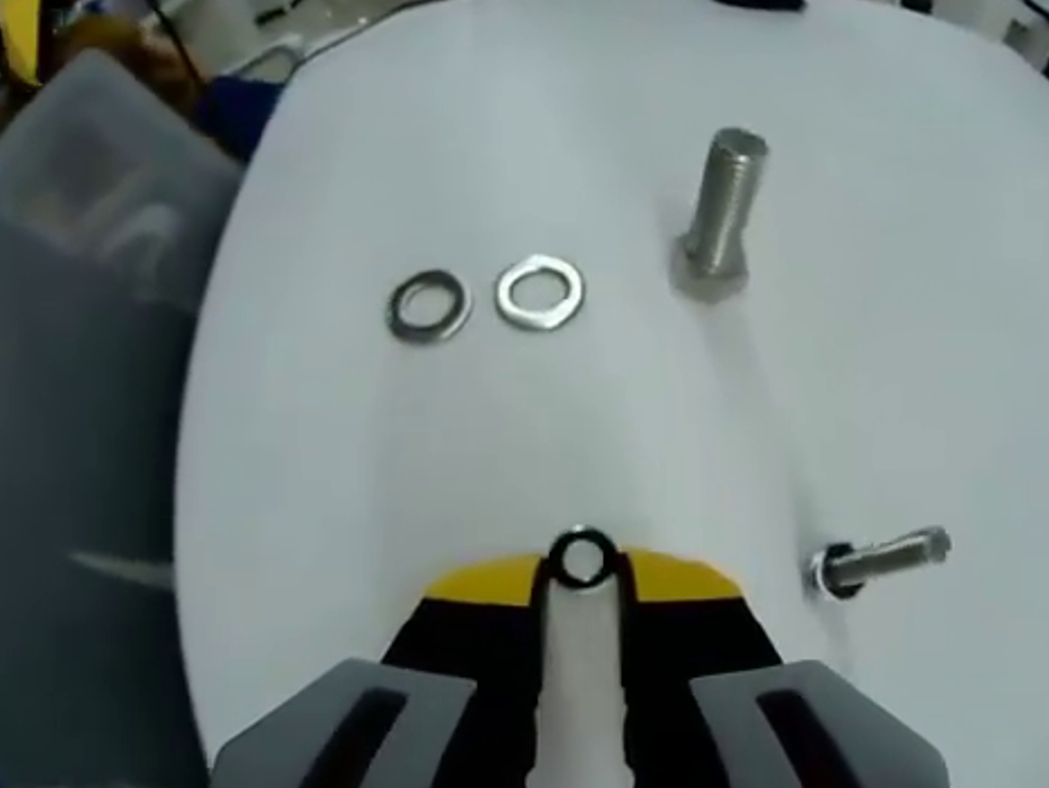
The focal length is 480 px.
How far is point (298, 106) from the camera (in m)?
0.291
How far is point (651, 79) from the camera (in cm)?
27.0
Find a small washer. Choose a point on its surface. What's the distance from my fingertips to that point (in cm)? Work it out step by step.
Where the fingertips would meet: at (581, 559), depth ≈ 12.5 cm
Small washer: at (527, 318), depth ≈ 17.6 cm
Ahead = object depth − fingertip depth = 17.6 − 12.5 = 5.1 cm
Right of the fingertips ≈ -1.8 cm
Down from the fingertips ≈ -7.0 cm
Total distance = √(ahead² + right² + down²) = √(5.1² + (-1.8)² + (-7.0)²) = 8.8 cm
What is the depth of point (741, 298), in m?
0.178
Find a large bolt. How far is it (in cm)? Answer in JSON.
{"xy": [707, 269], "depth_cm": 17.2}
